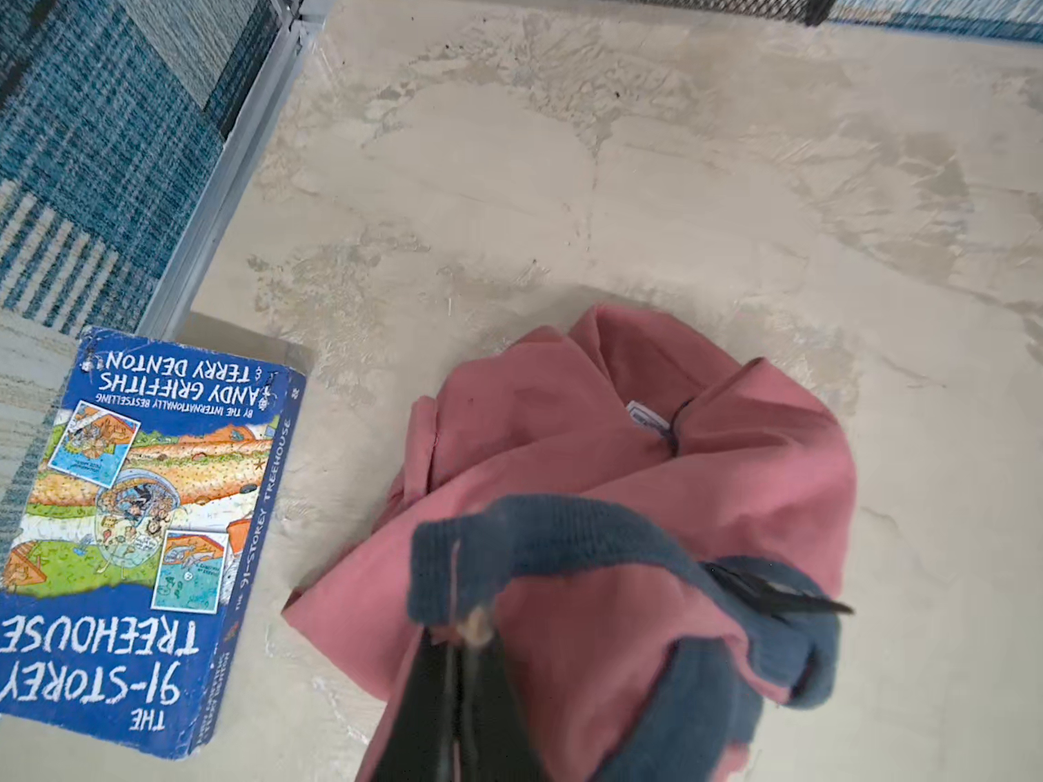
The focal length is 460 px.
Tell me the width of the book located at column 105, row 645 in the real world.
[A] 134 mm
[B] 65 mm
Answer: [A] 134 mm
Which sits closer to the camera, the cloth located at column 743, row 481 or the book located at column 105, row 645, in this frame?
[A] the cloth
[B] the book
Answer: [A] the cloth
